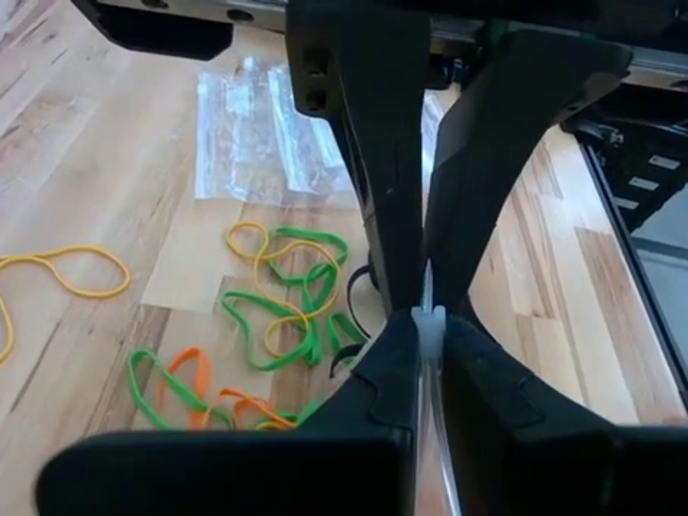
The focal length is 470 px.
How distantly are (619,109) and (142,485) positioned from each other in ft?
0.55

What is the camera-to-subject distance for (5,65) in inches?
15.93

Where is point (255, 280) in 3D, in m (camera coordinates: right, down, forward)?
(-0.059, 0.015, 0.325)

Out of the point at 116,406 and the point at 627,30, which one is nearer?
the point at 627,30

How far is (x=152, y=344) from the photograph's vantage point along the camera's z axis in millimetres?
284

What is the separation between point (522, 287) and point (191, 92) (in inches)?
13.42

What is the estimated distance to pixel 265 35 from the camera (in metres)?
0.52

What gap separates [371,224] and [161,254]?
24.9cm

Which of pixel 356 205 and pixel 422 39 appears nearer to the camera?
pixel 422 39

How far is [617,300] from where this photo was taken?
15.47 inches

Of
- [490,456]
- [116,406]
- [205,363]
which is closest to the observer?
[490,456]

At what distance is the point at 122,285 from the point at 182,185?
0.10m

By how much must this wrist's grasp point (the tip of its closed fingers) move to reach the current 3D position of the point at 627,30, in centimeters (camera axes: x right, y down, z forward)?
(5.0, -7.6, 0.0)

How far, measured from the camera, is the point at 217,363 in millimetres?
284

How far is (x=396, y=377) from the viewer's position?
0.238 ft

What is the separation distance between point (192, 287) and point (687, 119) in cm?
27.9

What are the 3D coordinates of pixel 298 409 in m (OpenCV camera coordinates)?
(-0.026, 0.089, 0.276)

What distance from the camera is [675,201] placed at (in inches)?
82.70

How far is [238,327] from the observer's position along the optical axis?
30.2 cm

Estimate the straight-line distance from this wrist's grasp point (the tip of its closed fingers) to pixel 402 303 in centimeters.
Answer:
1.1

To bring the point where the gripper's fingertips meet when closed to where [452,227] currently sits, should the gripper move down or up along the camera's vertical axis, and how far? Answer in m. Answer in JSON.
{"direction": "up", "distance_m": 0.027}

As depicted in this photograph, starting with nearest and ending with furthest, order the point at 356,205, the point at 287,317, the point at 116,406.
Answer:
the point at 116,406
the point at 287,317
the point at 356,205

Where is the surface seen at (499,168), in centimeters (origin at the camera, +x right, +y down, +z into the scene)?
(3.6, -2.1, 10.5)

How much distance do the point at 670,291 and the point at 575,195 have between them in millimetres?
1595

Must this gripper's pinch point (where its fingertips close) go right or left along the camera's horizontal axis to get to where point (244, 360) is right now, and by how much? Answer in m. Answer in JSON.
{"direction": "left", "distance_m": 0.080}

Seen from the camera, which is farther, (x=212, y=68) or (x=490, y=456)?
(x=212, y=68)

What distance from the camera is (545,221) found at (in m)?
0.44
